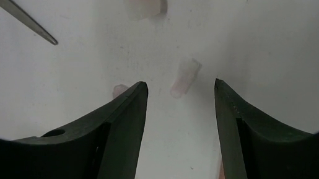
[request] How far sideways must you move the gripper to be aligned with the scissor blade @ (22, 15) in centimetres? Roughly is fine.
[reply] 14 centimetres to the left
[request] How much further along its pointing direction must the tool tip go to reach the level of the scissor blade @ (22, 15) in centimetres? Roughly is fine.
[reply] 8 centimetres
